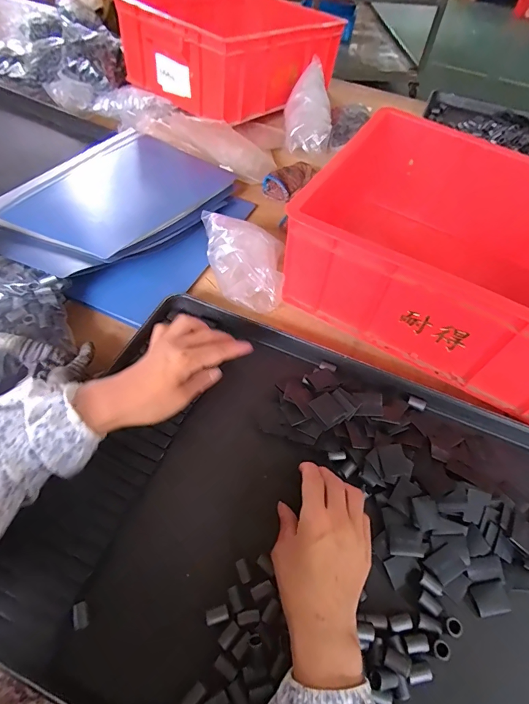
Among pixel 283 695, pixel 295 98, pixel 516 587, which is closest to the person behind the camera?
pixel 283 695

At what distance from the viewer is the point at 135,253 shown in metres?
0.550

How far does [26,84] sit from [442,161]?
899 millimetres

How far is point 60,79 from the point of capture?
828 millimetres

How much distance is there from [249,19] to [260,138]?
476 millimetres

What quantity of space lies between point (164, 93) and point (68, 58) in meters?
0.193

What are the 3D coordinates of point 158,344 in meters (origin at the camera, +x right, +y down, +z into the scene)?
(-0.107, -0.007, 0.397)

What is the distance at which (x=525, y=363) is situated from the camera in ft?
1.345

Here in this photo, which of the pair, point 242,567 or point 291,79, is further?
point 291,79

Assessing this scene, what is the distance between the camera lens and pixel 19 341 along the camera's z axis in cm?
42.3

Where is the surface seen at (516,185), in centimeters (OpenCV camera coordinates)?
(36.4, -24.1, 56.4)

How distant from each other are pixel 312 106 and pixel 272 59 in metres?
0.123

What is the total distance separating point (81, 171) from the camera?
623 millimetres

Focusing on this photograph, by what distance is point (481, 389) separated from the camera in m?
0.465

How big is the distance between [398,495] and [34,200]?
622 millimetres

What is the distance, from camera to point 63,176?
61.1 centimetres

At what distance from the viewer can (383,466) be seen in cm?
40.3

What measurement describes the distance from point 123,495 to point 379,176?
57.7 cm

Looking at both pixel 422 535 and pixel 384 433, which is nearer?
pixel 422 535

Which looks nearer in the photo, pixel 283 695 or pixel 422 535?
pixel 283 695

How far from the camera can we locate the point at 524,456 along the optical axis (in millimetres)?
434

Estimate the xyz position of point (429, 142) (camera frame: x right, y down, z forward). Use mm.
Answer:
(239, -303, 568)

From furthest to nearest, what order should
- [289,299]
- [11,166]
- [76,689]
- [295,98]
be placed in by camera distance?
[295,98] → [11,166] → [289,299] → [76,689]
